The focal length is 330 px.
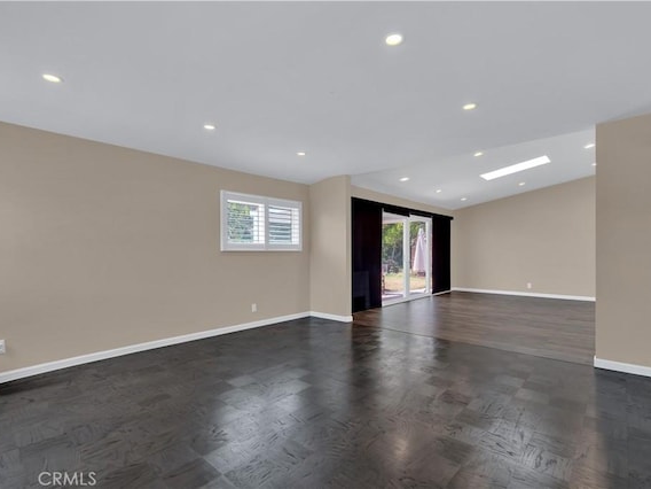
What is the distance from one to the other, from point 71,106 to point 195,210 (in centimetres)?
194

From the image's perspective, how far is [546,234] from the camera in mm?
8656

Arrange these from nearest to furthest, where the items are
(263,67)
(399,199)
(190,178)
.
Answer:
(263,67) < (190,178) < (399,199)

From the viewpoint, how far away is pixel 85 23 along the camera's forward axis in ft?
6.35

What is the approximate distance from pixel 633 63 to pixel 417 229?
6.61m

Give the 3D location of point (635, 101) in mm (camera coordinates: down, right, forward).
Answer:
(-1295, 2821, 2978)

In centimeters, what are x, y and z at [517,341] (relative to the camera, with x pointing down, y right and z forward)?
(134, 265, 455)

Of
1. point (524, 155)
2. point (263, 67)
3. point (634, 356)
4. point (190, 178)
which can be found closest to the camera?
point (263, 67)

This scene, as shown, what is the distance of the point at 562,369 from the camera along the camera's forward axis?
137 inches

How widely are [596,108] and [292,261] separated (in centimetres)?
457

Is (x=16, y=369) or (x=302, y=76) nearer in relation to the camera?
(x=302, y=76)

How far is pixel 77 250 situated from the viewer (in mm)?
3719

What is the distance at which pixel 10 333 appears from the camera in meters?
3.31

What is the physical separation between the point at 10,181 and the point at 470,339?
18.5 ft

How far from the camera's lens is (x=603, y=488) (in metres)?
1.72

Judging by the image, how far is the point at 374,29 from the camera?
1995mm

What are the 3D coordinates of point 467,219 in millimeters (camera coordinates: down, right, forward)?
(-752, 4355, 10165)

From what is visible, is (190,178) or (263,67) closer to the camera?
(263,67)

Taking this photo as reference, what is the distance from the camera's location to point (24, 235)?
3.38 meters

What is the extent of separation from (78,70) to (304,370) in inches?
125

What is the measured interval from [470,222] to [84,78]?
9.80 meters

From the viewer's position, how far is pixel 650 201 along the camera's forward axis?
3.20 m

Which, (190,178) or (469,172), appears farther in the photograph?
(469,172)
